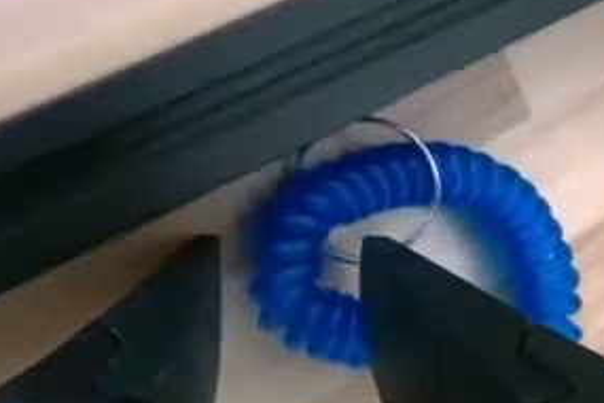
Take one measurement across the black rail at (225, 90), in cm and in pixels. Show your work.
Actual size ≈ 2.0 cm
Edge pixels: (202, 36), (258, 166)
Size in the image = sqrt((258 - 202)^2 + (166 - 36)^2) = 142 px
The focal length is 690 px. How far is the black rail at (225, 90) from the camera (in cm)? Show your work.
Distance from the camera = focal length * actual size / size in the image = 690 * 2.0 / 142 = 9.7 cm
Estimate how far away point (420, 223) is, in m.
0.12
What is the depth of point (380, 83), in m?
0.10
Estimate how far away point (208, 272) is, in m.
0.09
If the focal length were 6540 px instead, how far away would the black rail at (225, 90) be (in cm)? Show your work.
Distance from the camera = focal length * actual size / size in the image = 6540 * 2.0 / 142 = 92.1 cm
